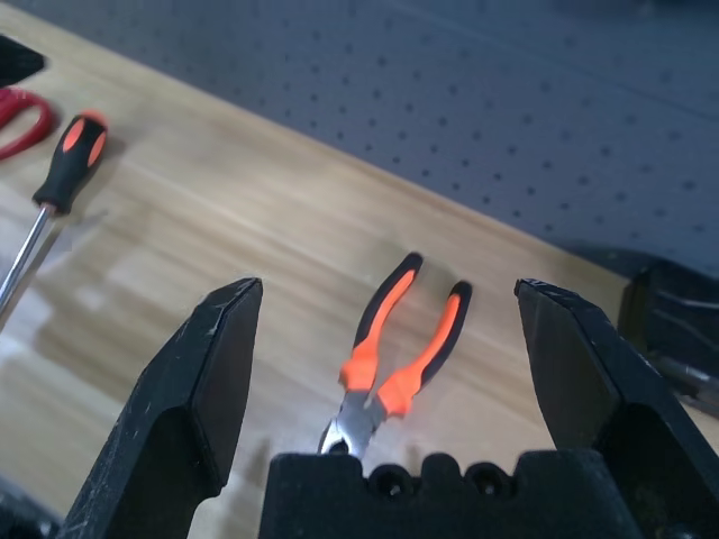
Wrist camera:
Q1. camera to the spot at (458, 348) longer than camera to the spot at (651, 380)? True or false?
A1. True.

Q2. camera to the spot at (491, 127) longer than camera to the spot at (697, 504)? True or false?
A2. True.

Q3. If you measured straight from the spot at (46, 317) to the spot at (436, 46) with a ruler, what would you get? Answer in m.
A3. Roughly 0.274 meters.

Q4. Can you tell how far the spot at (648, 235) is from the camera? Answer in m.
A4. Roughly 0.277 meters.

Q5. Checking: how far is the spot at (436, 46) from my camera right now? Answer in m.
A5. Roughly 0.253 meters.

